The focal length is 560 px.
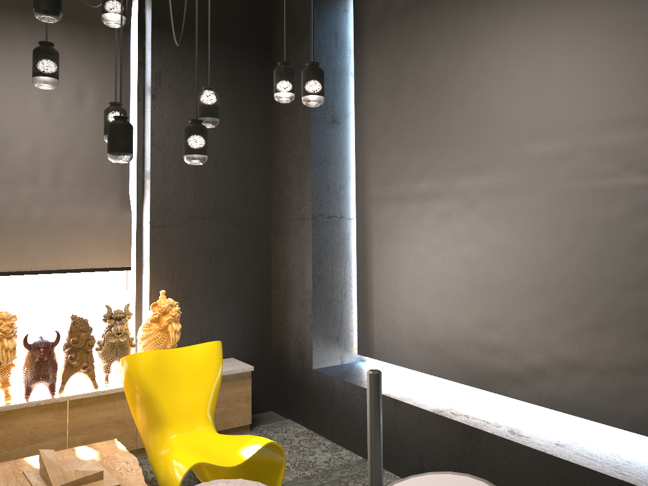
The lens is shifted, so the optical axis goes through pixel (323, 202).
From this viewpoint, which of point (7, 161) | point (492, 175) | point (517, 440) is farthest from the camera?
point (7, 161)

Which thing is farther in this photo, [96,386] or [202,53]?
[202,53]

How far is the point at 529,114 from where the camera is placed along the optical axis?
133 inches

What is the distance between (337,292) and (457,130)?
1689 mm

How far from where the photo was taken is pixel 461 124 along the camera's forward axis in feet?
12.5

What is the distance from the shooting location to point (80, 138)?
4450mm

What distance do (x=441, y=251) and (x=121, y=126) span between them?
229 centimetres

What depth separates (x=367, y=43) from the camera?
470 cm

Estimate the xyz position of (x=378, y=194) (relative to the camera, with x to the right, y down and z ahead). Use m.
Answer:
(0.44, -0.06, 4.54)

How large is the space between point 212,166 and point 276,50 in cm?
123

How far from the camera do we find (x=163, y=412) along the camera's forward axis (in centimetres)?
333

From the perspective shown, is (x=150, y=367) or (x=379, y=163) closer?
(x=150, y=367)

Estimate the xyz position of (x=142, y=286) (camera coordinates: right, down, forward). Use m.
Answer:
(-1.50, 0.69, 4.63)

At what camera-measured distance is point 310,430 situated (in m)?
4.50

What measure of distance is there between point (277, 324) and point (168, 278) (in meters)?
1.06

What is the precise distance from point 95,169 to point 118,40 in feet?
3.61

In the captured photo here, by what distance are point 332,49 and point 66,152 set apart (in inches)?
91.1

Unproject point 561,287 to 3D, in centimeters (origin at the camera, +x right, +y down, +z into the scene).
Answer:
(135, 48, 318)

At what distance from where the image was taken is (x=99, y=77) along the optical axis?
455cm

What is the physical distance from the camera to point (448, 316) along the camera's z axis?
3.87m

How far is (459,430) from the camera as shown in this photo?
3217 millimetres

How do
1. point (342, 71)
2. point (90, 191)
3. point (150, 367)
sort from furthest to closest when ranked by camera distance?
point (342, 71) → point (90, 191) → point (150, 367)
